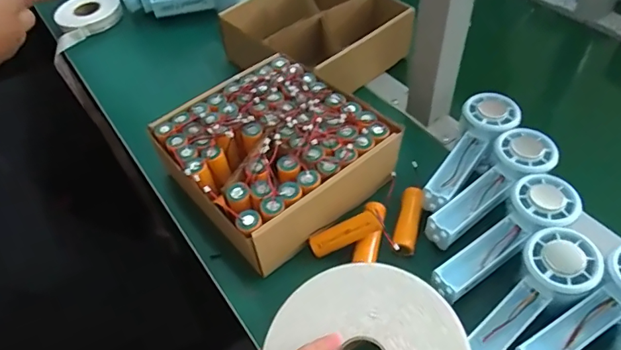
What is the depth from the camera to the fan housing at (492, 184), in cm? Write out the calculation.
Edge pixels: (424, 231), (549, 137)
Actual span across the view ≈ 15.2 cm
Apparent span = √((549 − 424)² + (231 − 137)²) = 156 px
Focal length ≈ 470 px
Depth = focal length × actual span ÷ apparent span = 470 × 15.2 ÷ 156 = 45.8 cm
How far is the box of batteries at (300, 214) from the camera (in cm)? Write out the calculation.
Edge pixels: (215, 226), (370, 105)
Actual span across the view ≈ 20.8 cm
Apparent span = √((370 − 215)² + (226 − 105)²) = 197 px
Depth = focal length × actual span ÷ apparent span = 470 × 20.8 ÷ 197 = 49.6 cm
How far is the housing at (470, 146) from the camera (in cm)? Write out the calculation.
Edge pixels: (517, 104), (423, 207)
Actual span across the view ≈ 14.7 cm
Apparent span = √((517 − 423)² + (207 − 104)²) = 139 px
Depth = focal length × actual span ÷ apparent span = 470 × 14.7 ÷ 139 = 49.7 cm
